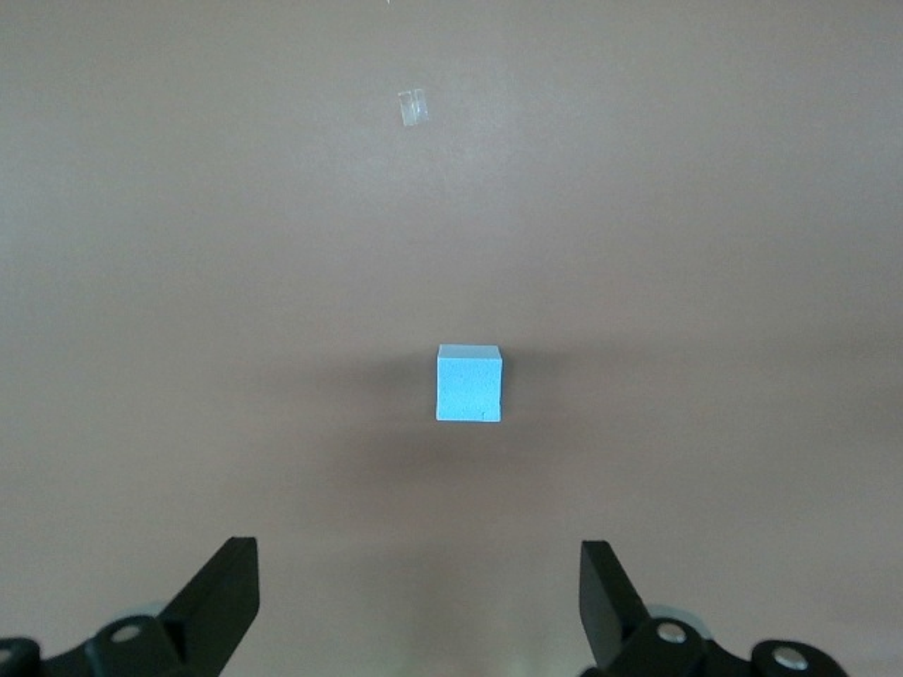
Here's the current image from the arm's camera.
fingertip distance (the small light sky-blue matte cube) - 0.34 meters
